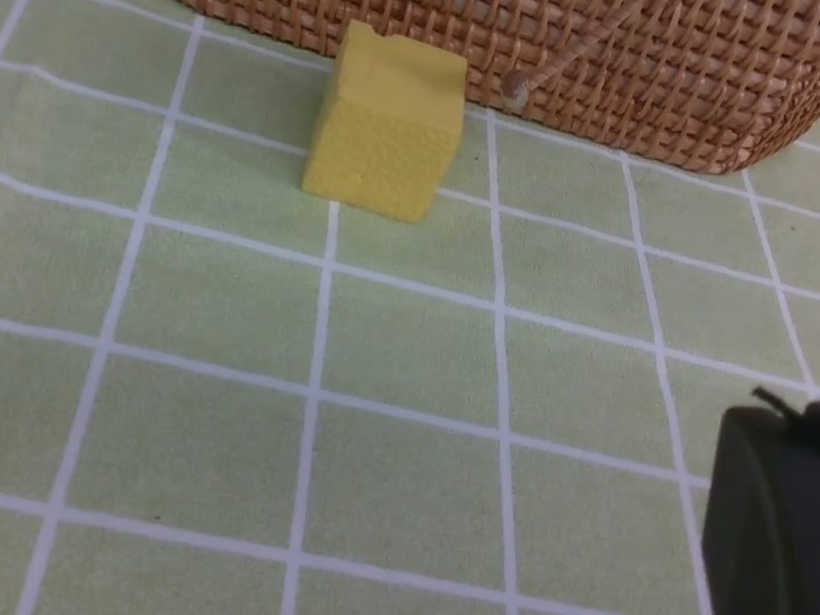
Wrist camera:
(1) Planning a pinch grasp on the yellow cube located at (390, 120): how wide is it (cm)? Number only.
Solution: 3.5
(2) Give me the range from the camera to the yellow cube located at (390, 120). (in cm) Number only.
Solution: 25.2
